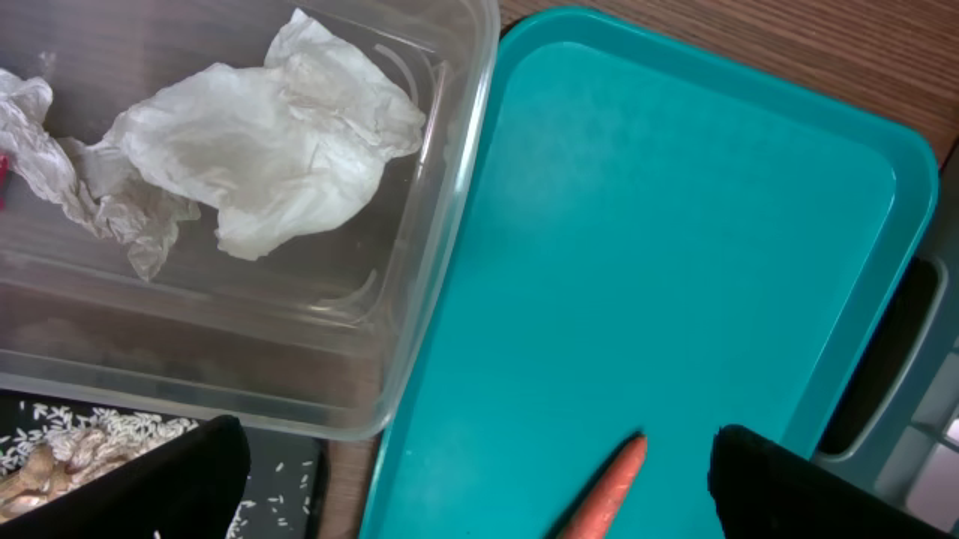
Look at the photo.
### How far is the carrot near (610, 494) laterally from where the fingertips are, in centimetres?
8.7 cm right.

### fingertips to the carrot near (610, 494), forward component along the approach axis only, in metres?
Approximately 0.157 m.

